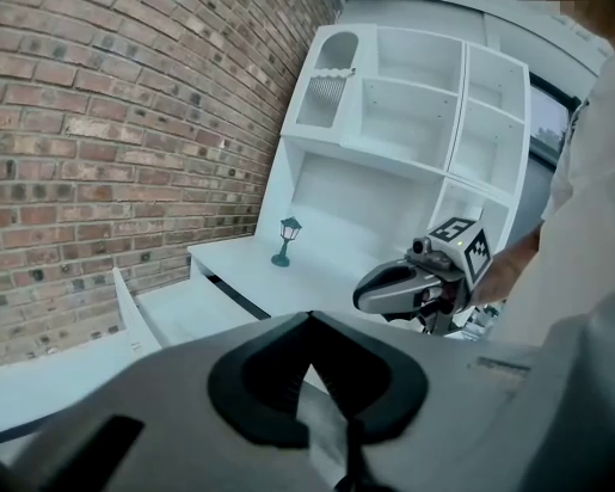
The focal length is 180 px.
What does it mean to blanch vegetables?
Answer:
Boil them briefly, then cool them in ice water
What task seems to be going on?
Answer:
Someone using hand-held grippers at a white desk
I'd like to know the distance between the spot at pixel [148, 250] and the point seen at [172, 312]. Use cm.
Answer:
24.9
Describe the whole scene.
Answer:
A gripper camera looks toward a white desk with a tall hutch of mostly empty shelves, standing beside a brick wall. A small dark lantern-shaped ornament sits on the desk. On the right, a person in a light top is holding another gripper with a tagged block on it.
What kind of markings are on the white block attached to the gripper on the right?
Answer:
Black and white square tag patterns
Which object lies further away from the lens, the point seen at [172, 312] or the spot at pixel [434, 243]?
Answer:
point seen at [172, 312]
